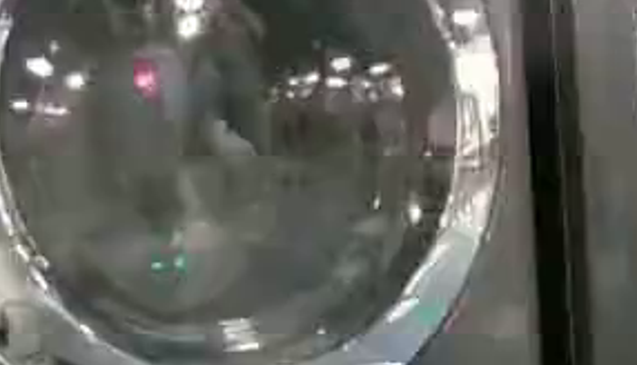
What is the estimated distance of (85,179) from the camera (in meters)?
0.651

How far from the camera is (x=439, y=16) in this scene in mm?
699

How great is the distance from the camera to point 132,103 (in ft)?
2.167

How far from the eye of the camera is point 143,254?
66.8 cm

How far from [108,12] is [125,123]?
0.096 m

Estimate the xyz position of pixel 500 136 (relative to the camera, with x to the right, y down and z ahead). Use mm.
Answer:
(172, -42, 707)

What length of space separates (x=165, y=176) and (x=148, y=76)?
0.296ft

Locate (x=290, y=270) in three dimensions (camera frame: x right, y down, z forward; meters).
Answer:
(-0.027, 0.086, 0.705)

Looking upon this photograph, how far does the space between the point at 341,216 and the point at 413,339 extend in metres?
0.135

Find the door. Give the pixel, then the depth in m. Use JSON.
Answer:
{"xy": [188, 125], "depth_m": 0.674}

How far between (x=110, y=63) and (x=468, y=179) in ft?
1.123

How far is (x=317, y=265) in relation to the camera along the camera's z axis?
2.323ft

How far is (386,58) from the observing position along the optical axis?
0.711 meters

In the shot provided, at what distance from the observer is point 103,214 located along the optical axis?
2.151ft

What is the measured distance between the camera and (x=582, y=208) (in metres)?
0.811
